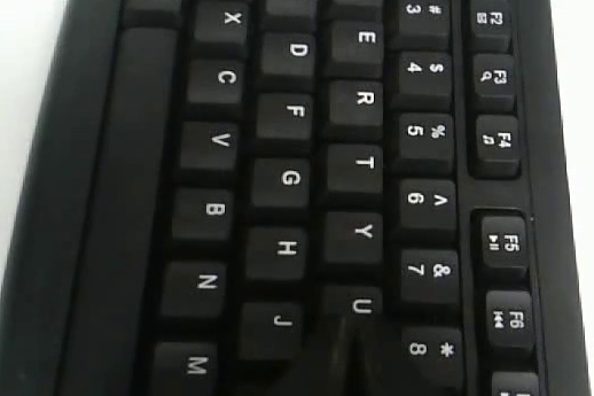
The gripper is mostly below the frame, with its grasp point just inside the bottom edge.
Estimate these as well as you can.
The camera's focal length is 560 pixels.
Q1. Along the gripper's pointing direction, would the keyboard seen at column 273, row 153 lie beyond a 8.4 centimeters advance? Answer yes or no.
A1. No

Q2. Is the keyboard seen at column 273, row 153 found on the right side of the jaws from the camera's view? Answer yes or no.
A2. No

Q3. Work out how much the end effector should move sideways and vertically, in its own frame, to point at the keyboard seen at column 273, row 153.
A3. 2.0 centimeters to the left, 4.0 centimeters up

